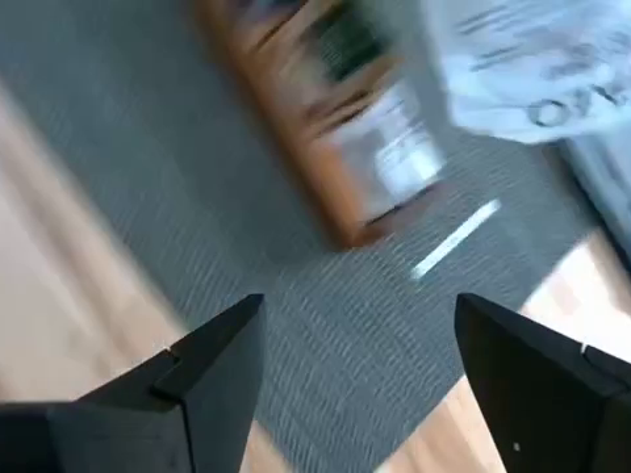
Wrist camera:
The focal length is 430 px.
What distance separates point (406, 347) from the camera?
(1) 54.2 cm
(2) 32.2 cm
(2)

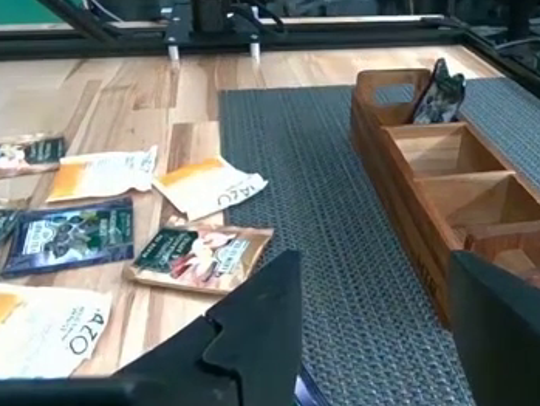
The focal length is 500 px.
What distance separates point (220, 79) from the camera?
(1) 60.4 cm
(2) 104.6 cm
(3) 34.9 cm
(1)

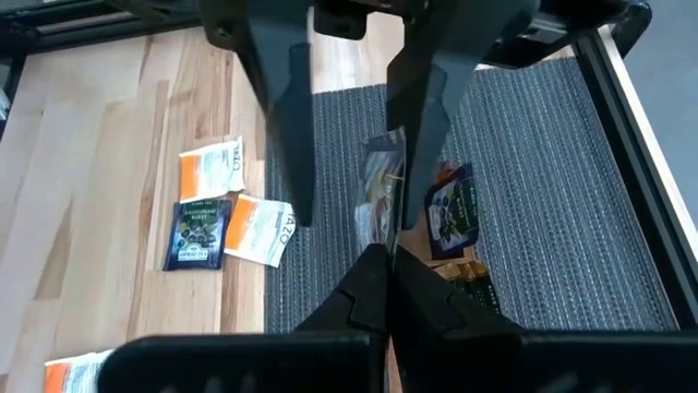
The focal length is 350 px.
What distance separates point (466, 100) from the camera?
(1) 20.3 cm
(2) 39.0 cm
(2)

